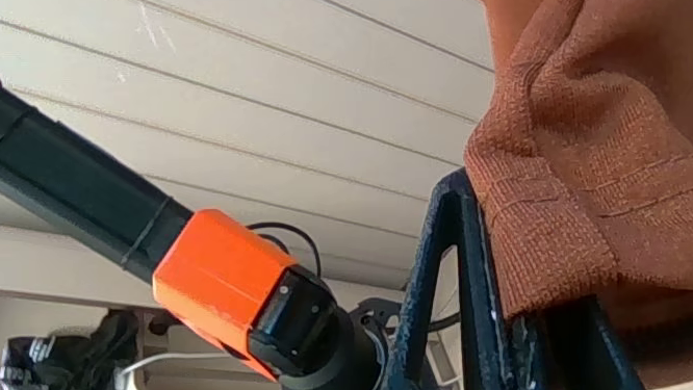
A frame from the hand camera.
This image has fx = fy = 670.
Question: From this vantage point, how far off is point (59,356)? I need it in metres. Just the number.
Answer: 1.42

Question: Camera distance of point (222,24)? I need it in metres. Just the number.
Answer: 1.23

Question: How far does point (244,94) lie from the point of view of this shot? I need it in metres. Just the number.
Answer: 1.34

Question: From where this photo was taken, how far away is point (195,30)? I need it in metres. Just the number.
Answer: 1.23

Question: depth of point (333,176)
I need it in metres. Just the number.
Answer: 1.52

